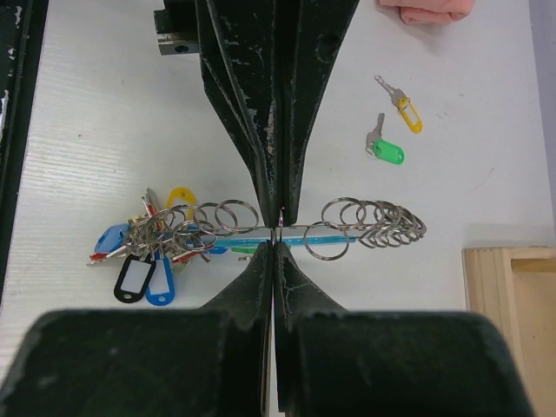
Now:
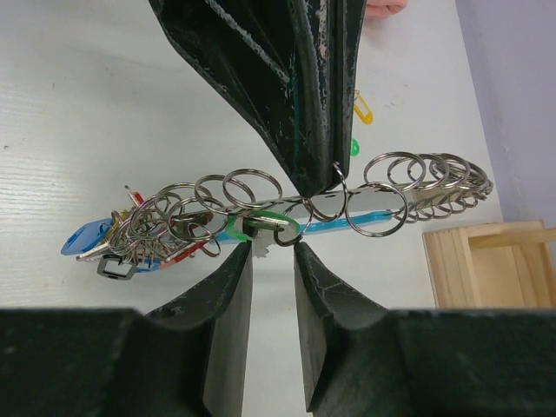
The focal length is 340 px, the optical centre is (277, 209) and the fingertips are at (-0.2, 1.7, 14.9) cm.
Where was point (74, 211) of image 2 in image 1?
[130, 196]
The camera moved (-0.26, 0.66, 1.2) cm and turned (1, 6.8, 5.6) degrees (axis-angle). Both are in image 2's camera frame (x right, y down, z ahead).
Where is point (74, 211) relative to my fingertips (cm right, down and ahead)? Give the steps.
Same point in image 1: (130, 196)
Lens distortion: small
Without the rotation = (130, 196) rotated by (-1, -6.8, -5.6) degrees = (79, 219)
Shift in y = 219 - 211 = 8 px, too small to triangulate
Depth: about 24.4 cm
Right of the camera: about -14.8 cm
Down from the camera: about 0.1 cm
Offset = (right, down, depth) - fingertips = (-14.8, 0.1, 24.4) - (-0.2, 1.7, 14.9) = (-14.6, -1.6, 9.5) cm
Between the fingers? no
